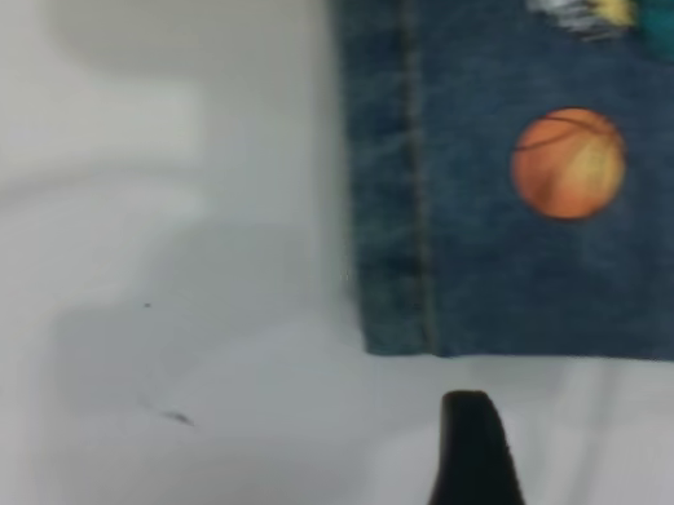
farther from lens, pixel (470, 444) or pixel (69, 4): pixel (69, 4)
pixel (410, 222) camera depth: 0.215 m
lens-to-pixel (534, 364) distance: 0.238 m
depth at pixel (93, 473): 0.231 m
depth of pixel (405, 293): 0.219 m
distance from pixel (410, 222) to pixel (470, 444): 0.114 m
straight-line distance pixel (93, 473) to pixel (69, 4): 0.131 m
